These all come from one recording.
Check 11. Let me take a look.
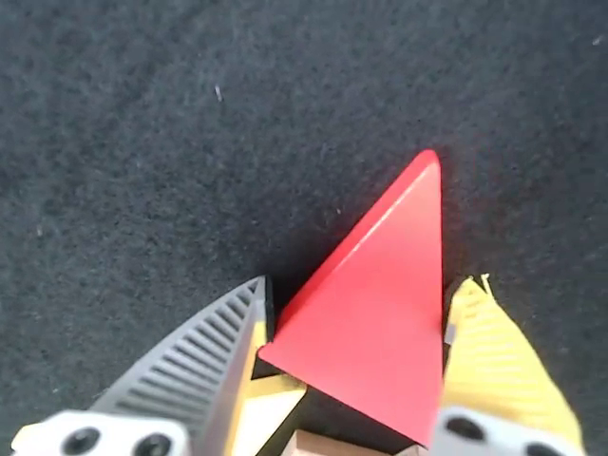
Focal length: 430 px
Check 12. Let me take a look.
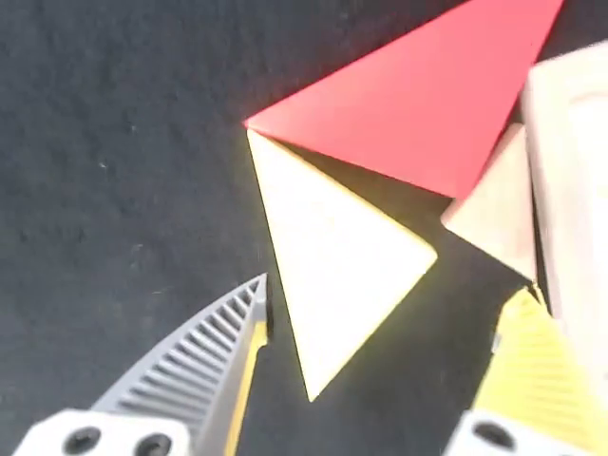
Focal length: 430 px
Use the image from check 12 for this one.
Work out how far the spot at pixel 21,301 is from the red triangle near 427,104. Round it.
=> In the real scene, the spot at pixel 21,301 and the red triangle near 427,104 are separated by 15 centimeters, point to point.
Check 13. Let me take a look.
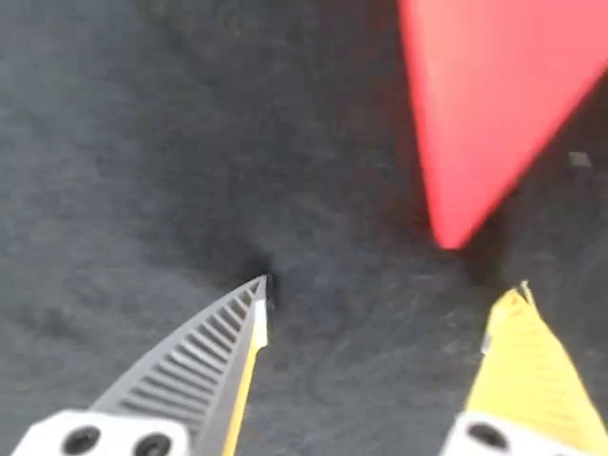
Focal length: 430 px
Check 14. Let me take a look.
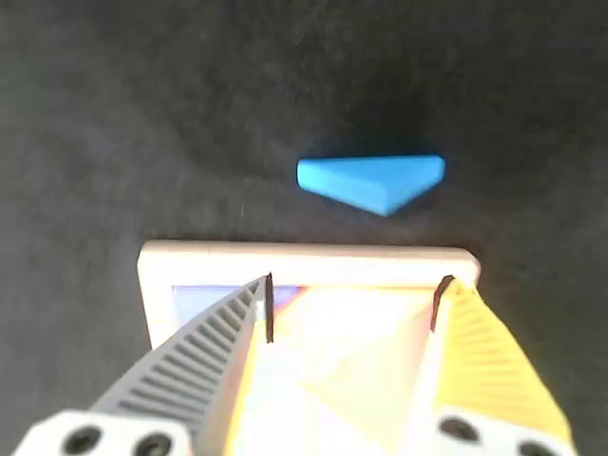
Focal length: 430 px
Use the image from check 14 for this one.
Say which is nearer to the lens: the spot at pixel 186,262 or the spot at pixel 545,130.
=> Between the spot at pixel 186,262 and the spot at pixel 545,130, the one more in the foreground is the spot at pixel 545,130.
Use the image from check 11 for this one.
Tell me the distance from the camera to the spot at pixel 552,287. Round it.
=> Seen from the camera, the spot at pixel 552,287 lies at a depth of 12 centimeters.
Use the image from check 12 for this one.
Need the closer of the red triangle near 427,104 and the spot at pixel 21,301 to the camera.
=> The red triangle near 427,104 and the spot at pixel 21,301 differ in depth, and the closer of them is the red triangle near 427,104.
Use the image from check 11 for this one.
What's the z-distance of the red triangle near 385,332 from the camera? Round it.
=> Along the camera's viewing axis, the red triangle near 385,332 is 12 centimeters out.
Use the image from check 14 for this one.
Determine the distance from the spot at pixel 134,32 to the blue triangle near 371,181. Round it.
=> The distance of the spot at pixel 134,32 from the blue triangle near 371,181 is about 8 centimeters.
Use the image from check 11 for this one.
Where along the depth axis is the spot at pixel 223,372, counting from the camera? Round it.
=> Seen from the camera, the spot at pixel 223,372 lies at a depth of 9 centimeters.
